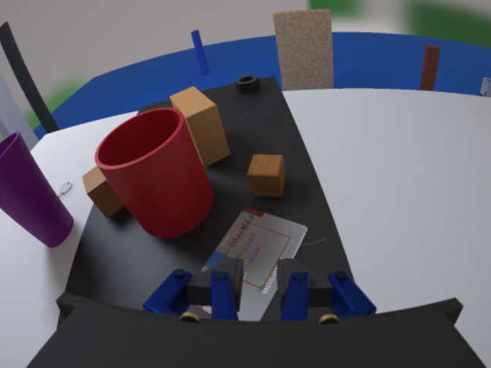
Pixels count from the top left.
the card at pixel 258,255 range from camera: 171 mm.
distance from fingertips to the box at pixel 202,124: 154 mm.
the nut at pixel 248,85 offset from the jaw tips along pointing direction: 274 mm.
TCP to the block at pixel 101,192 along tool axis: 103 mm.
Euclidean distance to the cup at pixel 24,191 from fingertips: 214 mm.
